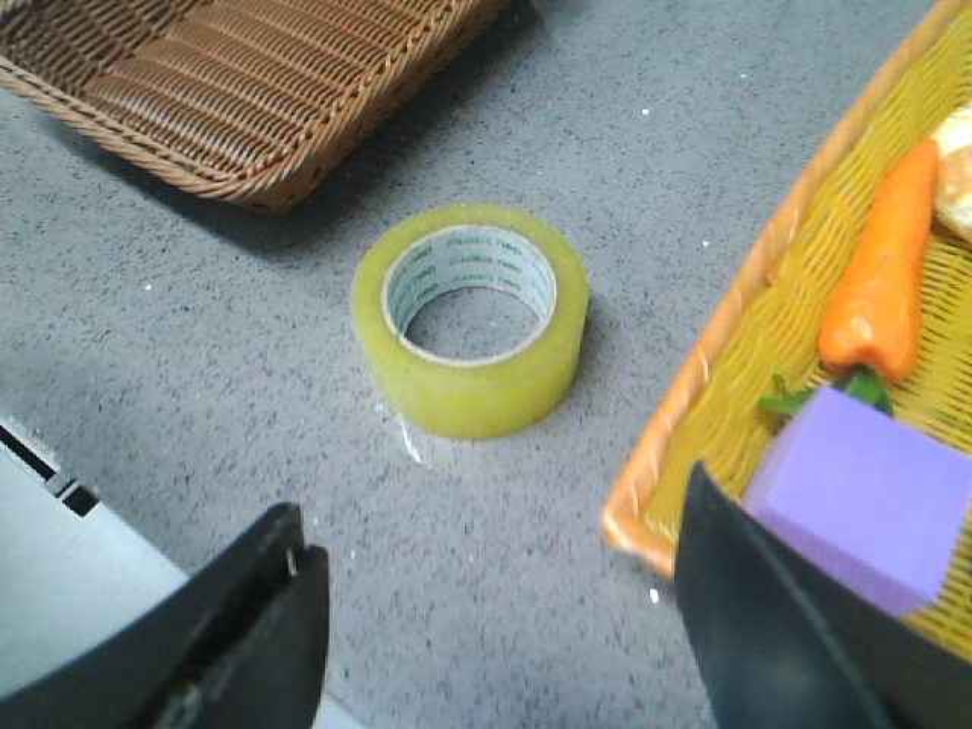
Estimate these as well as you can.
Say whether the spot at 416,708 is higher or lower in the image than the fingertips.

Lower

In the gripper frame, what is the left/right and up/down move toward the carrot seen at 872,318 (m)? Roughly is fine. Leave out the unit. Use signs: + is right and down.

[0.17, 0.03]

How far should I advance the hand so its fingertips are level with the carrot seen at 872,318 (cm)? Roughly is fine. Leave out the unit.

22

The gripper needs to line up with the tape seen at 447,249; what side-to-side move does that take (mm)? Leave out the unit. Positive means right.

-22

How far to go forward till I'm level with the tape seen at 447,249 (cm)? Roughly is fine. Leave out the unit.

27

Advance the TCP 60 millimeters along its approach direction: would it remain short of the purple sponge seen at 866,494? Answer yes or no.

Yes

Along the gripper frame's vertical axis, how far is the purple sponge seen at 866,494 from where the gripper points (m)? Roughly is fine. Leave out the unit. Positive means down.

0.07

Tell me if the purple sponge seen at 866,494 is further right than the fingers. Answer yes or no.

Yes

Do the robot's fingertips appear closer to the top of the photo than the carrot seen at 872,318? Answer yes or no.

No

